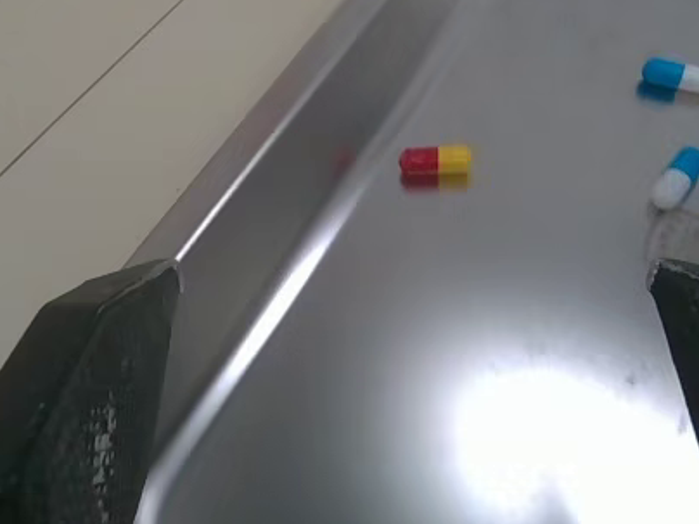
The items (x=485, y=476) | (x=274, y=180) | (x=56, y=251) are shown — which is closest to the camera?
(x=485, y=476)

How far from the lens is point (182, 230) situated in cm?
15.9

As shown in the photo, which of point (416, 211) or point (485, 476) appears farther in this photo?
point (416, 211)

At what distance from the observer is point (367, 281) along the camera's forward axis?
17.4cm

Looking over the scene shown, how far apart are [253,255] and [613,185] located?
0.098 m

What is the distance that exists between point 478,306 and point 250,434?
0.061 meters

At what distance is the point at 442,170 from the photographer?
0.185 meters

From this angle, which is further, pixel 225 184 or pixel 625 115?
pixel 625 115

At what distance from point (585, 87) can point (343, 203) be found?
3.28 inches

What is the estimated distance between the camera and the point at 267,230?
16.7 cm

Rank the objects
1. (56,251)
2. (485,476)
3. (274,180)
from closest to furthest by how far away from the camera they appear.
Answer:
(485,476) < (274,180) < (56,251)

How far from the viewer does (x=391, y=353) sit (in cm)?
16.3

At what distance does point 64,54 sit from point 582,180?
0.187 metres

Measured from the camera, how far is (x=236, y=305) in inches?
6.39

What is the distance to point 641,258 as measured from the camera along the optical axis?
0.551 ft

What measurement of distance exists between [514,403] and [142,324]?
9.5 centimetres

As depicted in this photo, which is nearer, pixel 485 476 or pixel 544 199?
pixel 485 476

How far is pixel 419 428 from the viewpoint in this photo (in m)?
0.152

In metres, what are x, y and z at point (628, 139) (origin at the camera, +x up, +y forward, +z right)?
(0.035, 0.189, 0.079)

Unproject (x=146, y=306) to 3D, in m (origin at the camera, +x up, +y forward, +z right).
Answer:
(-0.006, 0.086, -0.025)

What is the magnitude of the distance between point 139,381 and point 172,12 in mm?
202

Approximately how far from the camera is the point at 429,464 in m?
0.148

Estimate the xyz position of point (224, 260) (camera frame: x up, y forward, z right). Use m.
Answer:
(0.000, 0.159, -0.029)
